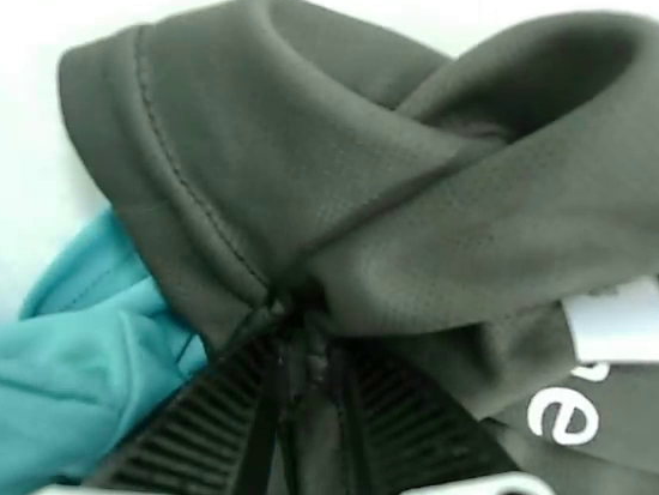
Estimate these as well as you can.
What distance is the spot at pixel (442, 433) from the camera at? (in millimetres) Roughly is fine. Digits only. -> 90
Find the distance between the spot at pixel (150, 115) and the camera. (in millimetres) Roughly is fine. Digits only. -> 124
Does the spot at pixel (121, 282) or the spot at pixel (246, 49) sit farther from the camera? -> spot at pixel (121, 282)
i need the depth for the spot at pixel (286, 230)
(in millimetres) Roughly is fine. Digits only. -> 118
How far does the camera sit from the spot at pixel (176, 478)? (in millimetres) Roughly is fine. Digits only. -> 82
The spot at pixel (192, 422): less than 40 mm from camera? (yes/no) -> no
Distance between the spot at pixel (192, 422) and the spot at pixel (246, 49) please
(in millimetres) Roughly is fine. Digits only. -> 74
